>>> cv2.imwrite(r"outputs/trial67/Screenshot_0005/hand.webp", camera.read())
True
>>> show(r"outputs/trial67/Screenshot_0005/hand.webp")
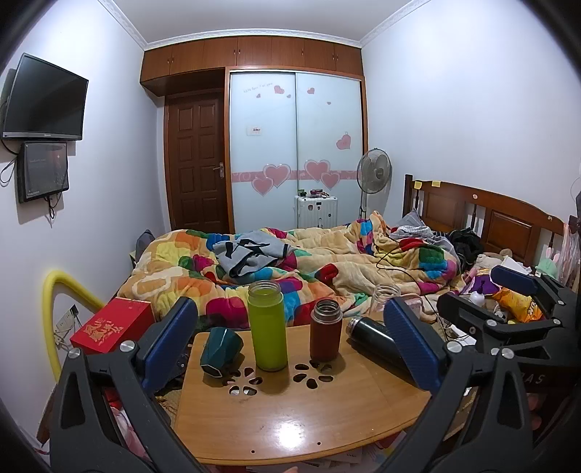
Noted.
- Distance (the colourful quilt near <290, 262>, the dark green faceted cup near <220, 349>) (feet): 2.1
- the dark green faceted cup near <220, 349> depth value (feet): 1.2
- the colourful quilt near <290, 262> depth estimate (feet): 3.2
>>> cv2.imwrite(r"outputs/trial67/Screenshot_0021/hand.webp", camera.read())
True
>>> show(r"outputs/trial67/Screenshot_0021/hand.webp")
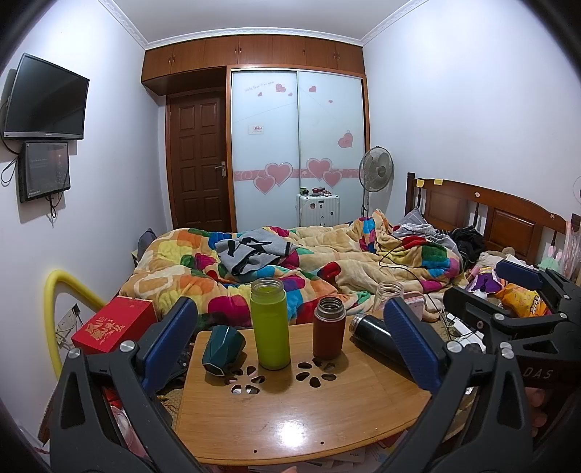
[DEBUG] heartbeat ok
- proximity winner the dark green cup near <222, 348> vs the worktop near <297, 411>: worktop
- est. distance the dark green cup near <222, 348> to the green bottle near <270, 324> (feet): 0.4
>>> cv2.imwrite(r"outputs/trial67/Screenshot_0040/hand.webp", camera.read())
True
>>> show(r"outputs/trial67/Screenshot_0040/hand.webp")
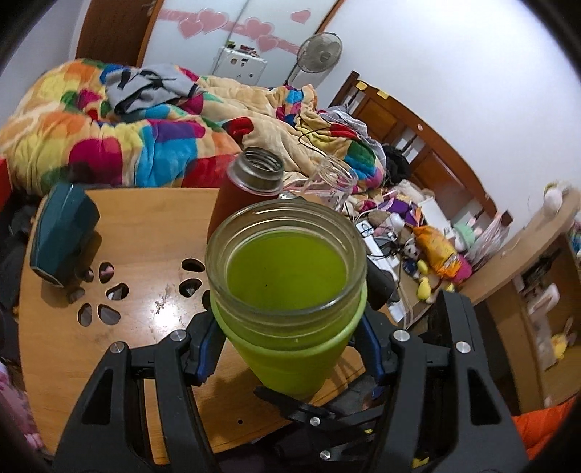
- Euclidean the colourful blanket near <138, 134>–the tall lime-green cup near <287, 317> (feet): 1.7
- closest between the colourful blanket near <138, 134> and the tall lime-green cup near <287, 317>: tall lime-green cup
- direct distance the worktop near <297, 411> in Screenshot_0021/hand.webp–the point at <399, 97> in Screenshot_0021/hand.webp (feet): 7.5
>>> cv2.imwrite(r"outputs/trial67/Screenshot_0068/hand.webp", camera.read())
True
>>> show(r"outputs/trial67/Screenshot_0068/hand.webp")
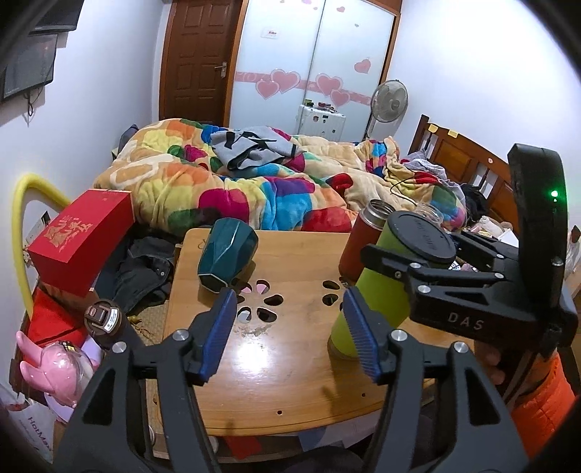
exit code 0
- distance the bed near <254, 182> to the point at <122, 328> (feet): 1.6
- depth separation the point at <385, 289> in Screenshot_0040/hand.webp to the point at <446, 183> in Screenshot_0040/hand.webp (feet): 2.4
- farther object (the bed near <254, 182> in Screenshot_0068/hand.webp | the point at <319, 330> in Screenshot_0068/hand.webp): bed near <254, 182> in Screenshot_0068/hand.webp
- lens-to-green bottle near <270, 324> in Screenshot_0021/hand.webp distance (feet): 1.1
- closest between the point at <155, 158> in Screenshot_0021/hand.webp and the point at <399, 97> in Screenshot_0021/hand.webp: point at <399, 97> in Screenshot_0021/hand.webp
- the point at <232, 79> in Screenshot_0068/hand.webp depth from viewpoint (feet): 5.4
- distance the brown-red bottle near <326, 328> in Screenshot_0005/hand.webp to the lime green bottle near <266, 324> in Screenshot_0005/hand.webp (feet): 0.3
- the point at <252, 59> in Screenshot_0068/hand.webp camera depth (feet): 5.1
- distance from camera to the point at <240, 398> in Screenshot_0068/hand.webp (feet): 0.6
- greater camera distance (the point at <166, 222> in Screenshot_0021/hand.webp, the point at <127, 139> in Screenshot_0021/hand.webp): point at <166, 222> in Screenshot_0021/hand.webp
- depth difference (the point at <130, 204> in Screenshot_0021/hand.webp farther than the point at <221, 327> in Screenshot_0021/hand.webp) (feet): 4.4
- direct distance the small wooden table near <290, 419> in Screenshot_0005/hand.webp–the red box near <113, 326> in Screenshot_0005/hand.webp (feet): 1.7
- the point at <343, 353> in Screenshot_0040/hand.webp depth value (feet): 0.8
